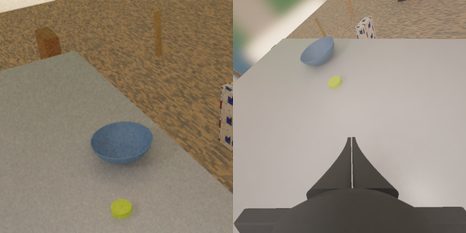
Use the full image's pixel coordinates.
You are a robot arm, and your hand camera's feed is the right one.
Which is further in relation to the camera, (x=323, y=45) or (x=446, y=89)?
(x=323, y=45)

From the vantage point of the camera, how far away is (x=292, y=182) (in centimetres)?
30.6

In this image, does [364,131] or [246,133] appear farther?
[246,133]

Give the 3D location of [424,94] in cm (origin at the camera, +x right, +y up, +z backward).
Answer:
(18.5, 5.6, -28.2)

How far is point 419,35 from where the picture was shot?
4.613 feet

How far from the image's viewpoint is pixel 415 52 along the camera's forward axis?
35.7 centimetres

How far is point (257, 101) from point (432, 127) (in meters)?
0.788

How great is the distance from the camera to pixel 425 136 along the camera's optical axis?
0.779 ft

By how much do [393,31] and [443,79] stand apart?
6.074 ft

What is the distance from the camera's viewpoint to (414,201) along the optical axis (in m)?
0.199

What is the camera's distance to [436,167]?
8.19 inches

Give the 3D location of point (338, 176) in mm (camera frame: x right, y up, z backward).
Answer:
(-5, -28, -54)

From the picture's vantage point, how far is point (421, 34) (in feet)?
4.575

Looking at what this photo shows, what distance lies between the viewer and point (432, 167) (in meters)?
0.210

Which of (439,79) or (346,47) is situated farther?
(346,47)

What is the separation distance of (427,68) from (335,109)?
288 millimetres

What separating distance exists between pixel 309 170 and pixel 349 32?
8.486ft
